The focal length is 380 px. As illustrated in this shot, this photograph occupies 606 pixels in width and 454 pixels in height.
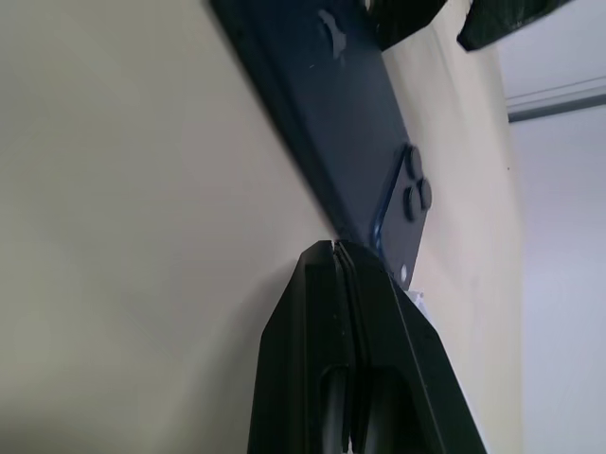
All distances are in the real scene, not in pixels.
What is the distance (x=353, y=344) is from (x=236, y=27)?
7.5 centimetres

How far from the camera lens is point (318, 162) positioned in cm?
10.7

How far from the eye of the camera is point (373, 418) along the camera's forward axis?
59 mm

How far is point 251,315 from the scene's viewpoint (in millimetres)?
86

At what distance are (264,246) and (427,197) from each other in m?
0.12

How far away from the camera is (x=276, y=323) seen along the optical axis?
68mm

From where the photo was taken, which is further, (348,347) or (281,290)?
(281,290)

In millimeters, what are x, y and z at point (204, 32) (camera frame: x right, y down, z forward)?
(-21, -43, 83)

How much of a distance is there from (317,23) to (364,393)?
4.08 inches

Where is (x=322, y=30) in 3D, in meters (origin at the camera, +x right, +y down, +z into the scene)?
(0.007, -0.060, 0.114)

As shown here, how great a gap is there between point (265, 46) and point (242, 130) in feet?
0.07

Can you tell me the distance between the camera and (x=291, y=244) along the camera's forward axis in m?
0.10

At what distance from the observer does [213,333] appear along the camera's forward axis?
8.0 centimetres

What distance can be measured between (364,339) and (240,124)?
0.06m

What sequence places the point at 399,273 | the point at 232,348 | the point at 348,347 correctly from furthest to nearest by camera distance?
the point at 399,273
the point at 232,348
the point at 348,347

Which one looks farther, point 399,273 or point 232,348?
point 399,273

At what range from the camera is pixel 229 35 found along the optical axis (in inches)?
3.47

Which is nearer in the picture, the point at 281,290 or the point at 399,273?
the point at 281,290

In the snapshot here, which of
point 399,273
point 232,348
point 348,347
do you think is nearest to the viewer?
point 348,347

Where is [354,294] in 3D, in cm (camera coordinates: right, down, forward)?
(1.0, 1.2, 6.8)

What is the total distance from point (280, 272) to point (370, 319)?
3.7cm

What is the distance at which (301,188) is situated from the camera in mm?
108

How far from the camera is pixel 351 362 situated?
0.192 ft
